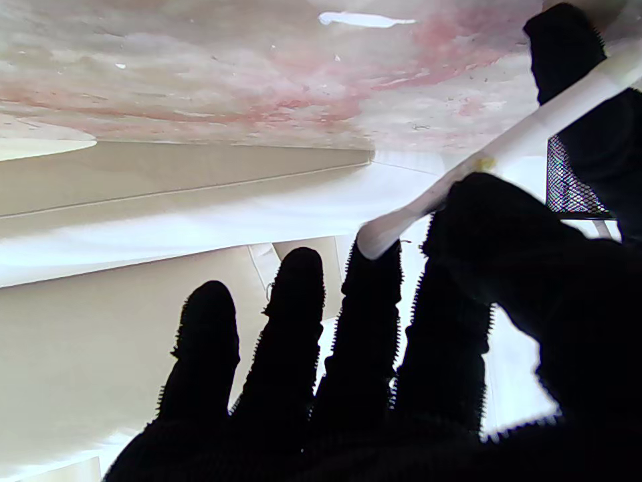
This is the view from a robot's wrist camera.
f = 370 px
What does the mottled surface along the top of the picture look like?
It is a blotchy whitish-grey surface with pink and reddish stains.

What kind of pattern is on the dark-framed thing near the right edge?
A fine mesh or grid

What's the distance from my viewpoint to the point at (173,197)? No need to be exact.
about 47 centimetres

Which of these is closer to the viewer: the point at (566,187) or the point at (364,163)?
the point at (566,187)

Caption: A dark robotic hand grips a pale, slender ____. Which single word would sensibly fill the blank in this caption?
Handle

